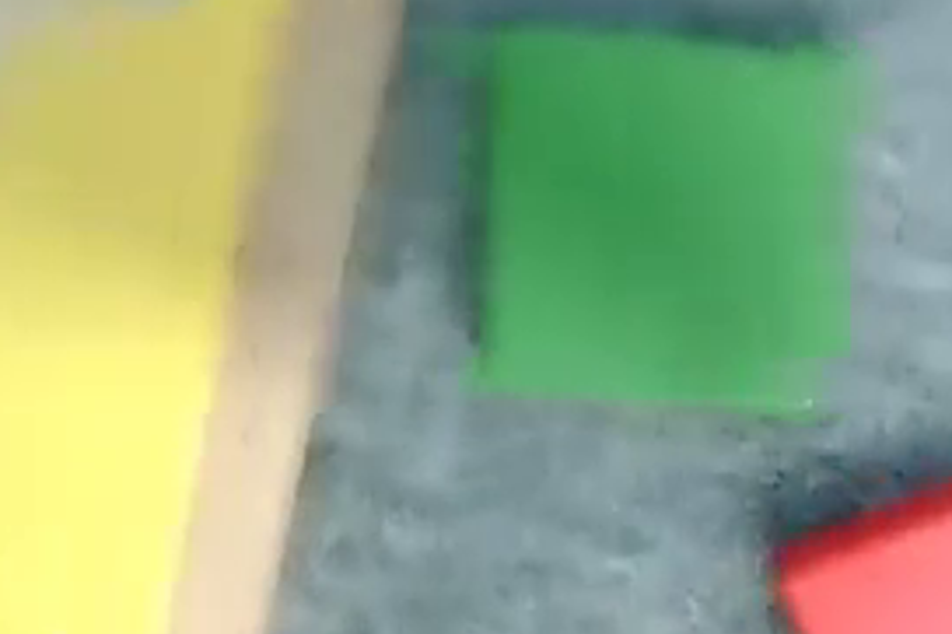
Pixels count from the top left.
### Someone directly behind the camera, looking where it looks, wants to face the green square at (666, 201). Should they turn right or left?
right

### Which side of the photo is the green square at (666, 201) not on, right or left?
left

